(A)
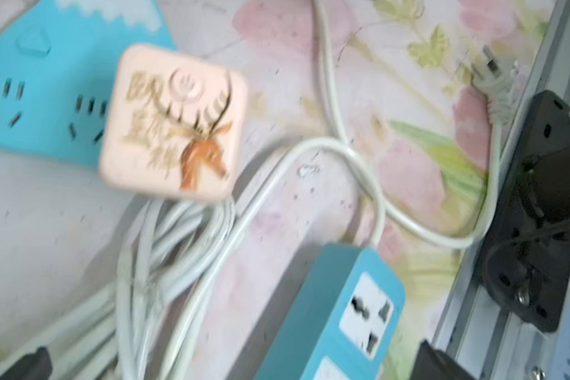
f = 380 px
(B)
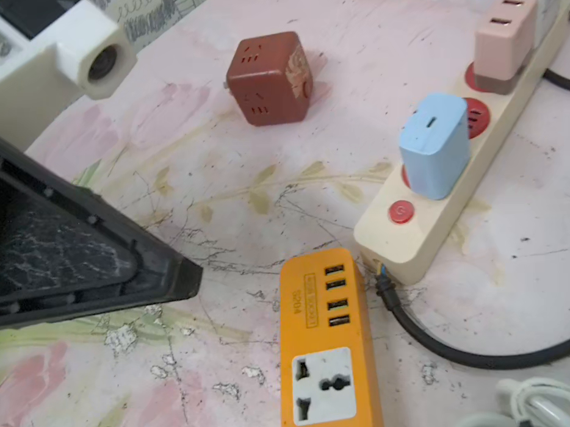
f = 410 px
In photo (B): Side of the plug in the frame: right.
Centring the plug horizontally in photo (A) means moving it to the right.
